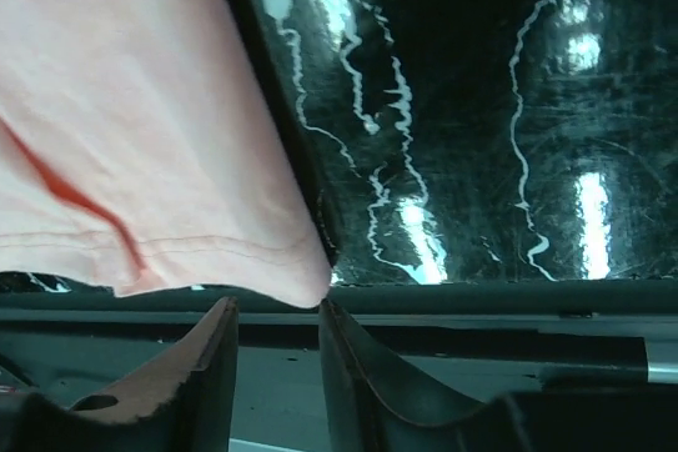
1. how much do we shift the wrist sideways to center the fingers on the salmon-pink soft fabric t-shirt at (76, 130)
In inches, please.
left: 2.7 inches
